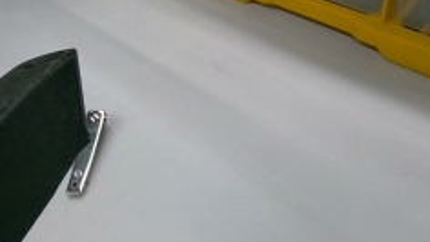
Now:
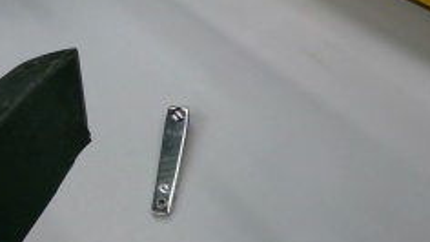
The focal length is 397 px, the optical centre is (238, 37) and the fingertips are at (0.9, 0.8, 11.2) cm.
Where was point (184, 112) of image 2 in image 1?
[100, 114]
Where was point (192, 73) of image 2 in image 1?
[114, 87]
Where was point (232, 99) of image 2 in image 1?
[146, 103]
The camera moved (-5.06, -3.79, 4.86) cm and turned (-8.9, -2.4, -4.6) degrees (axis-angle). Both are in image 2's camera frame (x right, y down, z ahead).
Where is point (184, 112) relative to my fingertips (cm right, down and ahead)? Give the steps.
Match in image 1: (100, 114)
Lens distortion: small
With the camera's turn undone = (100, 114) rotated by (8.9, 2.4, 4.6) degrees = (117, 41)
Shift in y = 41 − 112 = -71 px
Pixels from centre = 41 − 37 = 4 px
Depth = (focal length × move down − pixels from centre × move ahead) / shift = (397 × (-3.79) − 4 × 4.86) / (-71) = (-1504.63 − 19.44) / (-71) = -1524.07 / (-71) = 21.5 cm
Right of the camera = (x − centre x) × depth / focal length = (184 − 238) × 21.5 / 397 = -2.9 cm
Down from the camera = (y − centre y) × depth / focal length = (112 − 37) × 21.5 / 397 = 4.1 cm
Offset = (right, down, depth) − fingertips = (-2.9, 4.1, 21.5) − (0.9, 0.8, 11.2) = (-3.8, 3.3, 10.3) cm
Between the fingers? no
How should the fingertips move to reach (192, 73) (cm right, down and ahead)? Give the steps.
Match in image 1: (114, 87)
Lens distortion: small
With the camera's turn undone = (114, 87) rotated by (8.9, 2.4, 4.6) degrees = (132, 16)
Shift in x = 132 − 192 = -60 px
Pixels from centre = 132 − 238 = -106 px
Depth = (focal length × move right − pixels from centre × move ahead) / shift = (397 × (-5.06) − (-106) × 4.86) / (-60) = (-2008.82 − (-515.16)) / (-60) = -1493.66 / (-60) = 24.9 cm
Right of the camera = (x − centre x) × depth / focal length = (192 − 238) × 24.9 / 397 = -2.9 cm
Down from the camera = (y − centre y) × depth / focal length = (73 − 37) × 24.9 / 397 = 2.3 cm
Offset = (right, down, depth) − fingertips = (-2.9, 2.3, 24.9) − (0.9, 0.8, 11.2) = (-3.8, 1.5, 13.7) cm
Between the fingers? no
